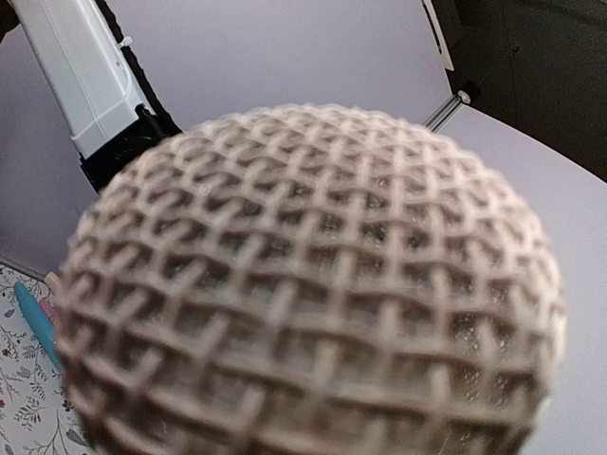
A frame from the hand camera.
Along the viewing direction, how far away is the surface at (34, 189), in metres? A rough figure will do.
Roughly 0.42m from the viewpoint.
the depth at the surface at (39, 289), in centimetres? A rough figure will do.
The surface at (39, 289) sits about 42cm away.
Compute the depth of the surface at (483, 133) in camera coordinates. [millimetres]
721mm or so.
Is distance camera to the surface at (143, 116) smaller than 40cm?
yes
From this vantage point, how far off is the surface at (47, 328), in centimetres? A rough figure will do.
Maybe 36cm.
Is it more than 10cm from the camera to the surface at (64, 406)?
yes
